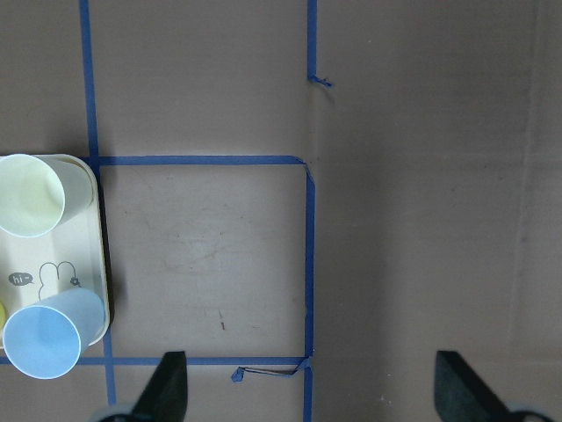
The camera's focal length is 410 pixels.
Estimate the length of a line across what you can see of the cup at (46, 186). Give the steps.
Physical span: about 7.6 cm
Edges: (46, 156), (46, 233)
Apparent span = 233 - 156 = 77 px
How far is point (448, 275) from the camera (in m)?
0.47
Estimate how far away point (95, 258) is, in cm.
47.0
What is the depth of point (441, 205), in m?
0.46
